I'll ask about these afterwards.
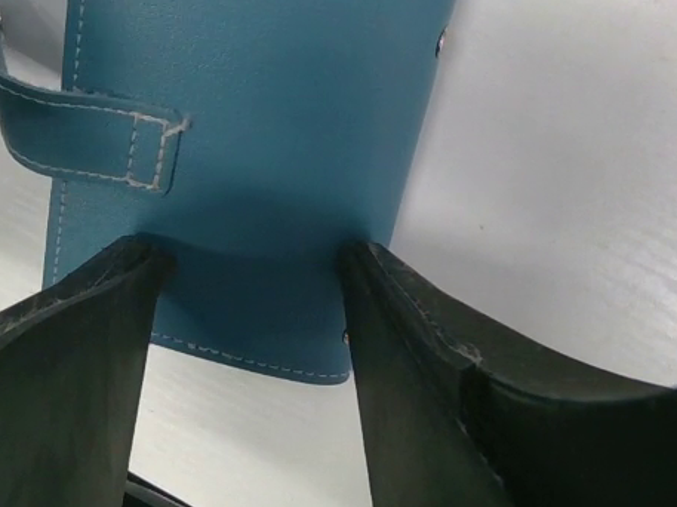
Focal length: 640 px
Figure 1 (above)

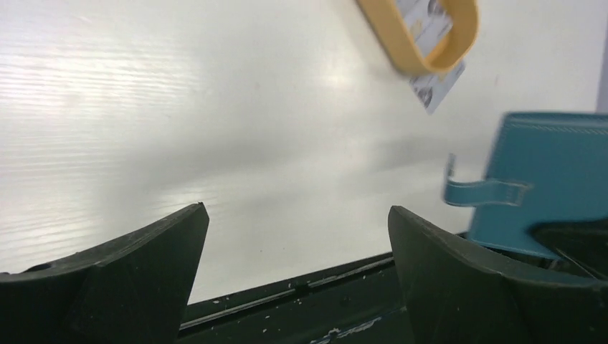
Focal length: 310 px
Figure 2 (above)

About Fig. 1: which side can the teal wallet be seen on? left
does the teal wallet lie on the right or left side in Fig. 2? right
